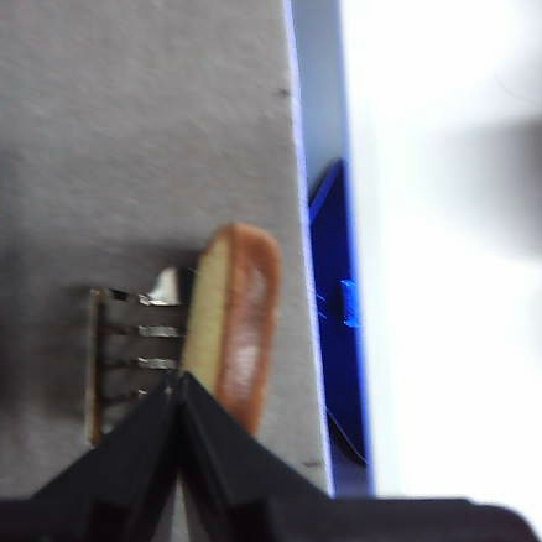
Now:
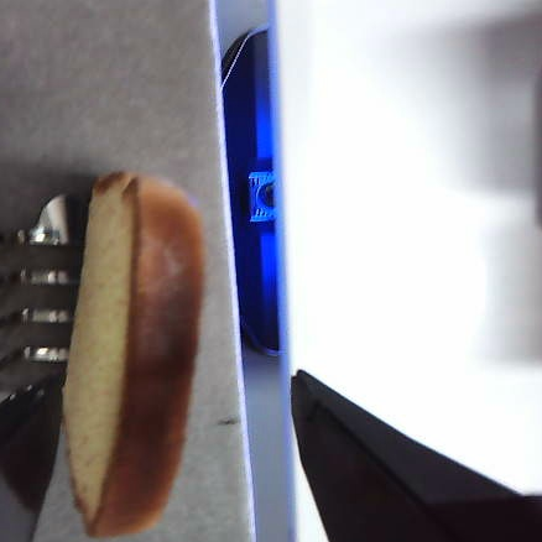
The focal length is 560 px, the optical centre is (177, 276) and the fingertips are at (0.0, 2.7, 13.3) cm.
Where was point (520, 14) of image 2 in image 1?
out of view
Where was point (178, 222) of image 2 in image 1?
[262, 249]
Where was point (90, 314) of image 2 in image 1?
[198, 320]
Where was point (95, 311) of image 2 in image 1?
[201, 317]
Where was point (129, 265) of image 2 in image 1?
[228, 280]
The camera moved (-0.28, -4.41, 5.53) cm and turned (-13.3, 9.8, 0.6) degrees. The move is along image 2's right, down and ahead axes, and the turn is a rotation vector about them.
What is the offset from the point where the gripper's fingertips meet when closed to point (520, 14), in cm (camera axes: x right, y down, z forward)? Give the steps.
In image 1: out of view, so can't triangulate
Estimated depth ≈ 26.6 cm
Right of the camera = (x − centre x) × depth / focal length = (520 − 177) × 26.6 / 560 = 16.3 cm
Down from the camera = (y − centre y) × depth / focal length = (14 − 276) × 26.6 / 560 = -12.4 cm
From the fingertips = (right, down, depth) − fingertips = (16.3, -12.4, 26.6) − (0.0, 2.7, 13.3) = (16.3, -15.1, 13.3) cm
Would closing now pinch that exact spot? no
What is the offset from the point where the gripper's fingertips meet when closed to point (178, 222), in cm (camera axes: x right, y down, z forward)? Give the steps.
In image 1: (262, 249)
Lens distortion: small
Corrected for the turn = (262, 249) rotated by (13.3, -9.8, -0.6) degrees = (166, 115)
Shift in y = 115 − 222 = -107 px
Pixels from centre = 115 − 276 = -161 px
Depth = (focal length × move down − pixels from centre × move ahead) / shift = (560 × (-4.41) − (-161) × 5.53) / (-107) = (-2469.6 − (-890.33)) / (-107) = -1579.27 / (-107) = 14.8 cm
Right of the camera = (x − centre x) × depth / focal length = (178 − 177) × 14.8 / 560 = 0.0 cm
Down from the camera = (y − centre y) × depth / focal length = (222 − 276) × 14.8 / 560 = -1.4 cm
From the fingertips = (right, down, depth) − fingertips = (0.0, -1.4, 14.8) − (0.0, 2.7, 13.3) = (0.0, -4.1, 1.5) cm
Would closing now pinch that exact spot? no
